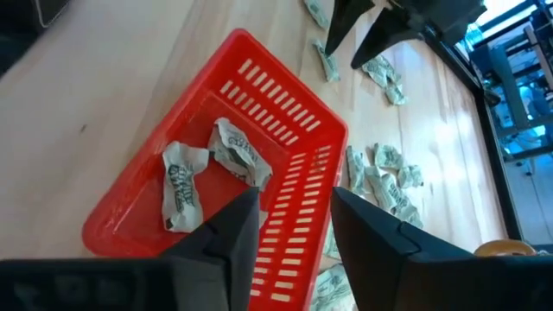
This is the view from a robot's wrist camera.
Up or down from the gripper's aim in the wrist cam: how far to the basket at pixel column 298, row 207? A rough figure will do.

Down: 49 mm

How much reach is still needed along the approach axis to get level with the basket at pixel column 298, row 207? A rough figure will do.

76 mm

